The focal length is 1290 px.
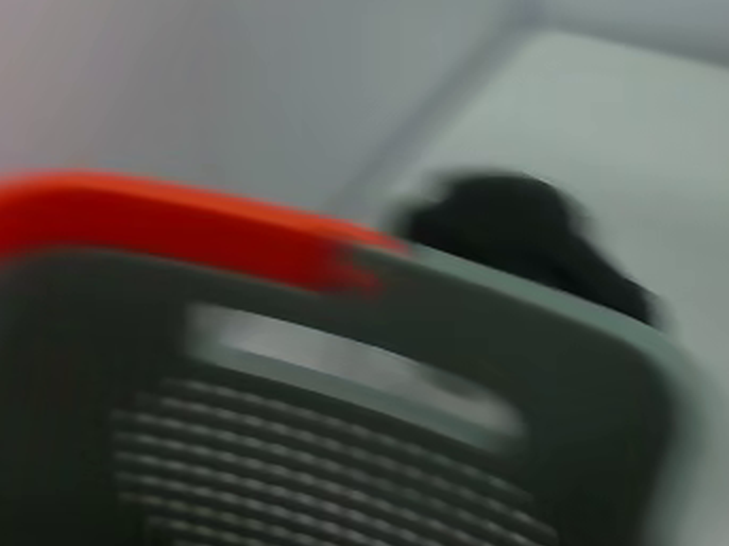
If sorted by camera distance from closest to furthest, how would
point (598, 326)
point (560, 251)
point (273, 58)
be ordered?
1. point (598, 326)
2. point (560, 251)
3. point (273, 58)

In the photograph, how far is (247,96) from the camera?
665mm

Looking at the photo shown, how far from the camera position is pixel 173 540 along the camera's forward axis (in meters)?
0.494

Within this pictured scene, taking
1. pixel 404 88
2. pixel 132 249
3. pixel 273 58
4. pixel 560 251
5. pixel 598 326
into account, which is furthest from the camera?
pixel 404 88

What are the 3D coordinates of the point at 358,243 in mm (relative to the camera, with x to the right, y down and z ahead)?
(-2, -9, 385)

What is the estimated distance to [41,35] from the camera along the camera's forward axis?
51.0cm

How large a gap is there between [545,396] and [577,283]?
0.419ft

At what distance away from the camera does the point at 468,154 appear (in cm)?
77.3

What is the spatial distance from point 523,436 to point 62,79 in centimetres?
25.0

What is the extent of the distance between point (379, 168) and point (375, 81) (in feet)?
0.194

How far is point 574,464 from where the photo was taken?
0.384 m

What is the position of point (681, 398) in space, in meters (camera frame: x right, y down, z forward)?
(0.082, 0.033, 0.334)

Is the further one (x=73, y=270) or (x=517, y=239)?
(x=517, y=239)

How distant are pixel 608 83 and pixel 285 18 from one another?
10.06 inches

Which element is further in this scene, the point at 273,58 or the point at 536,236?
the point at 273,58

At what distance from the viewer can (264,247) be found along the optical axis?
403mm

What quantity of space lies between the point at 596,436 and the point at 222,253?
129 millimetres

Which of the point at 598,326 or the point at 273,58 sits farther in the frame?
the point at 273,58

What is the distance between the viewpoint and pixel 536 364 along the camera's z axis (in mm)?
374

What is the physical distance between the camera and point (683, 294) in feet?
2.167

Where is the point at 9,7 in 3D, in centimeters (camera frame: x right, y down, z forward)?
(-13.0, -9.9, 48.9)

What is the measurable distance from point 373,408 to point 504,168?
0.364 meters

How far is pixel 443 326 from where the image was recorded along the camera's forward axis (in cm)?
38.6
